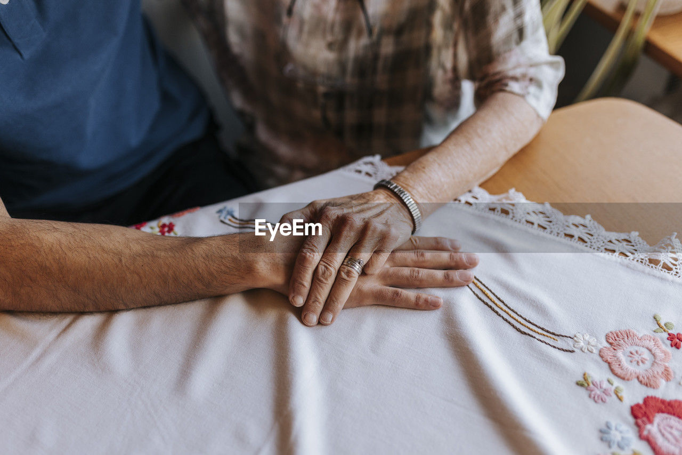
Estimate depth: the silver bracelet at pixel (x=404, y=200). Somewhere near 0.543 m.
